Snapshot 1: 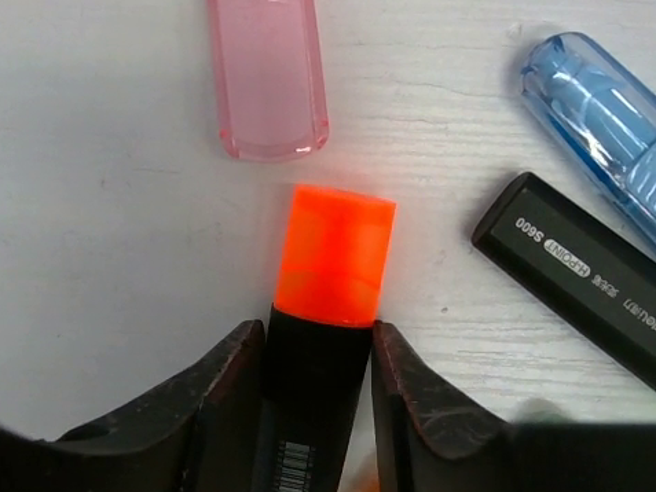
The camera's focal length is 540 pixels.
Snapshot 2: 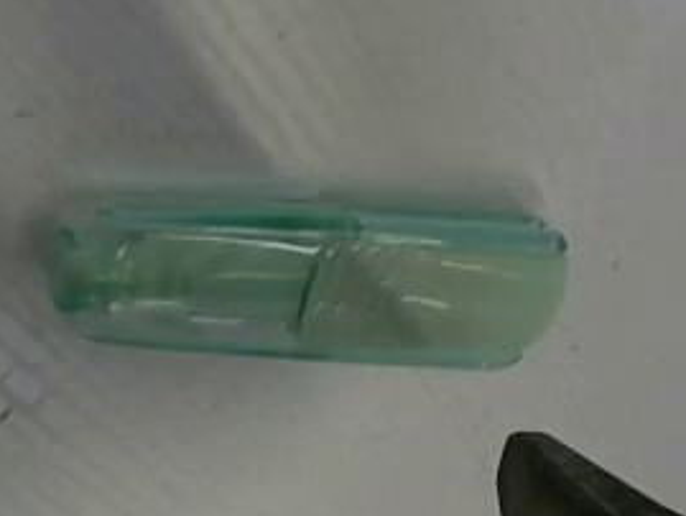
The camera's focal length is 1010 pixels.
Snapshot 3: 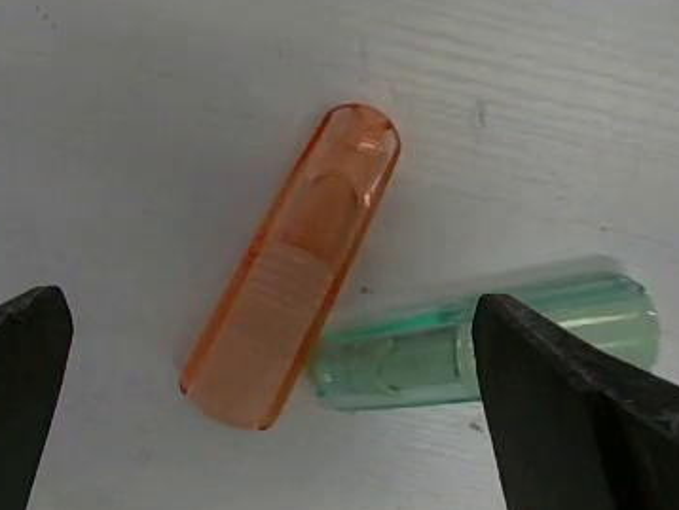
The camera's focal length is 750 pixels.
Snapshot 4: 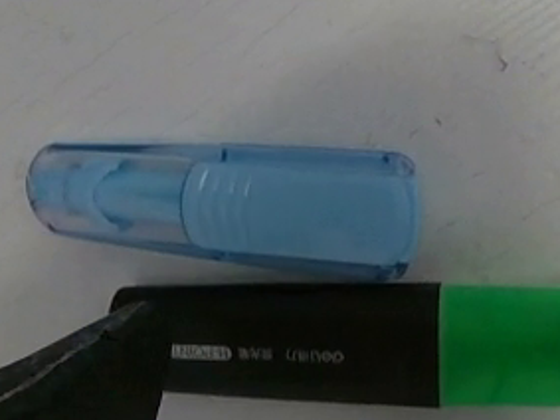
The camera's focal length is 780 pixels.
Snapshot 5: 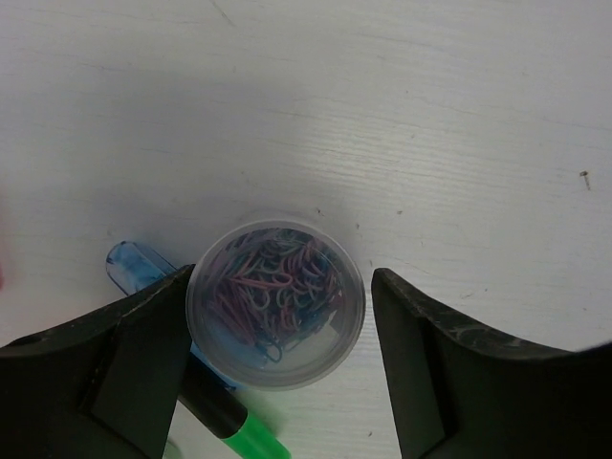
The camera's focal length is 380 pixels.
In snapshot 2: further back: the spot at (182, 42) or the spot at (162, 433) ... the spot at (162, 433)
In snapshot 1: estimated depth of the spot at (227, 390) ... 101 millimeters
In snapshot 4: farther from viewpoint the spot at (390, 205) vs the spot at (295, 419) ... the spot at (295, 419)
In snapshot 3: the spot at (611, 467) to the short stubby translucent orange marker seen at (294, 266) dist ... 102 millimeters
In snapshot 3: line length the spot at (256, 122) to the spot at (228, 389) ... 66 millimeters
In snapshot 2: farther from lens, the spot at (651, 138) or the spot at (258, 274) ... the spot at (651, 138)
